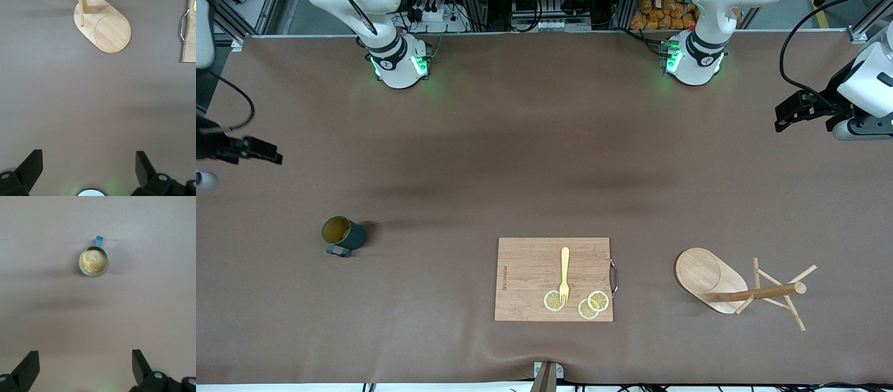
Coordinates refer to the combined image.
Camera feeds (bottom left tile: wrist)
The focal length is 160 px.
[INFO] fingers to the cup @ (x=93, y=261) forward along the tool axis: 13.7 in
